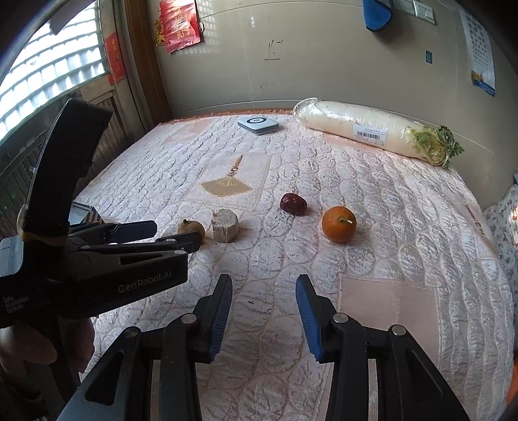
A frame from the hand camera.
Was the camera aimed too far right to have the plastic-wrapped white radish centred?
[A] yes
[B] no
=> B
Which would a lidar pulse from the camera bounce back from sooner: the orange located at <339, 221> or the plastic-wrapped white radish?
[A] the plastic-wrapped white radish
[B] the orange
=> B
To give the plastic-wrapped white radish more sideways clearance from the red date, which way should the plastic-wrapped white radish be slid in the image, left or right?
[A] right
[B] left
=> A
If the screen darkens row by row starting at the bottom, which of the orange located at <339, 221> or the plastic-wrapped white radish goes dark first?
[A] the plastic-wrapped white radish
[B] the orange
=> B
